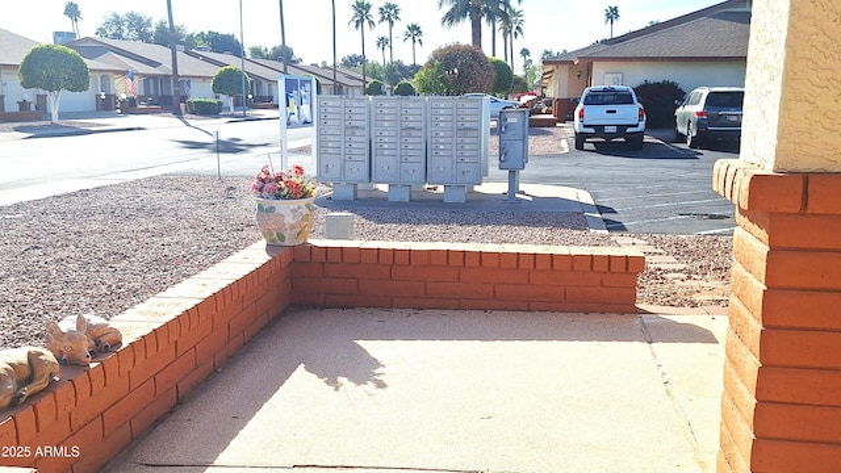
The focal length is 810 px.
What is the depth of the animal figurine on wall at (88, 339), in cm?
342.2
